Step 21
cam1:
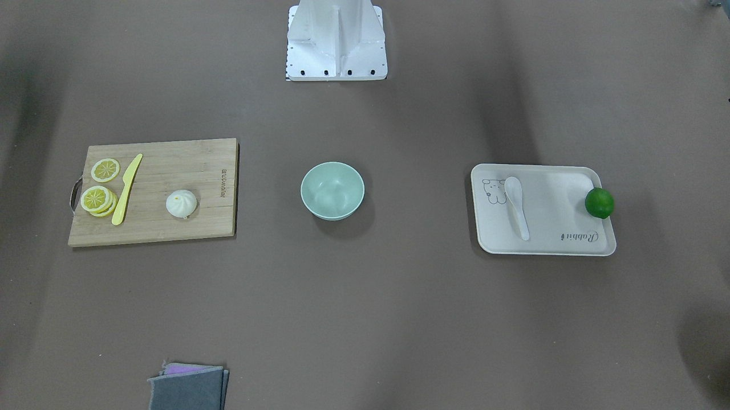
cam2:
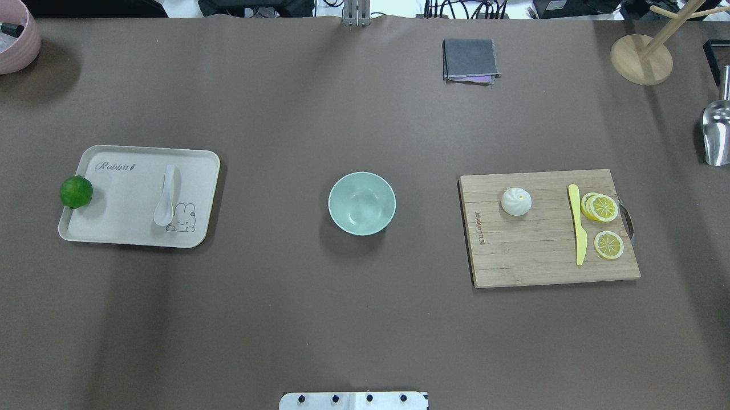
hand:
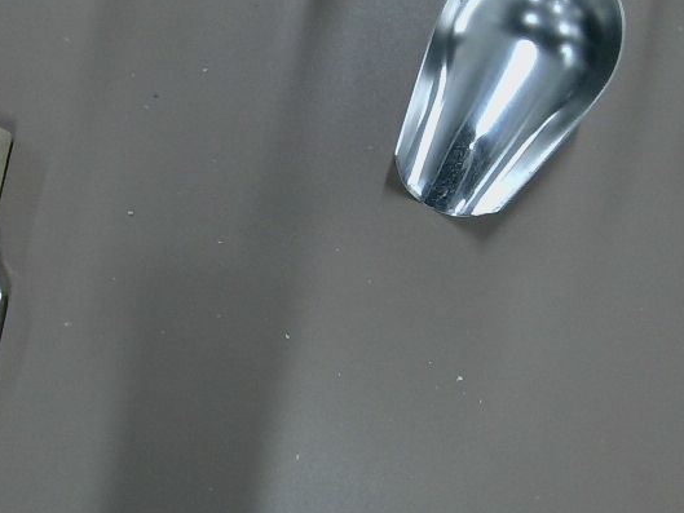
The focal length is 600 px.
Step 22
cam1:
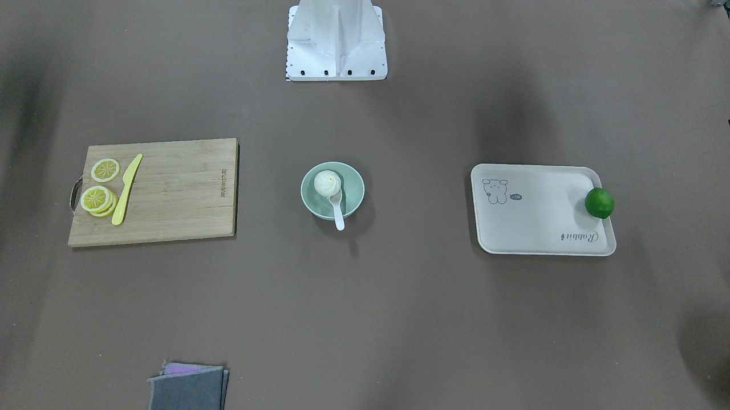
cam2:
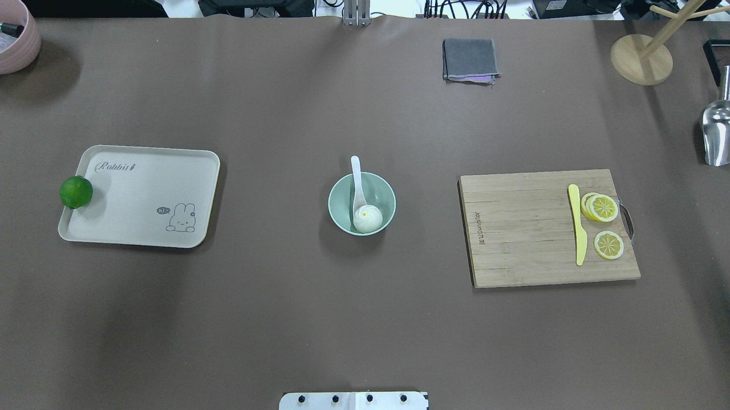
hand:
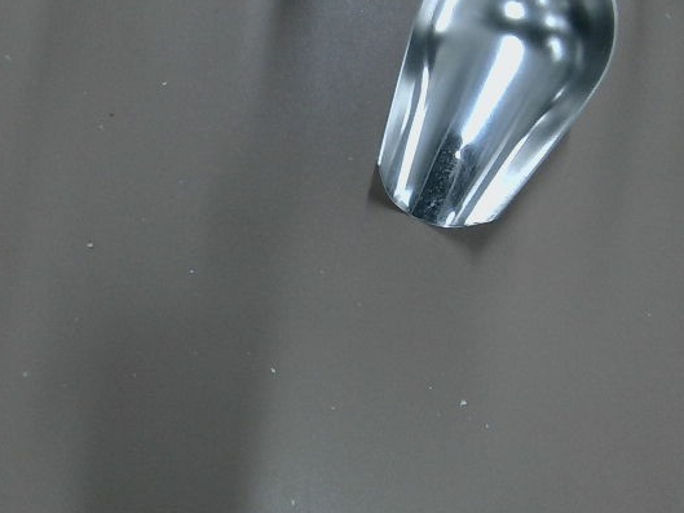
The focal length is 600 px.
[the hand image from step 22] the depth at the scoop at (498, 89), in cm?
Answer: Around 30.8 centimeters.
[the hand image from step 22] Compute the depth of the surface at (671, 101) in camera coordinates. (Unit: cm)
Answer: Around 34.1 centimeters.
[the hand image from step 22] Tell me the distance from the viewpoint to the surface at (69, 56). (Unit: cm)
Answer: Around 32.2 centimeters.
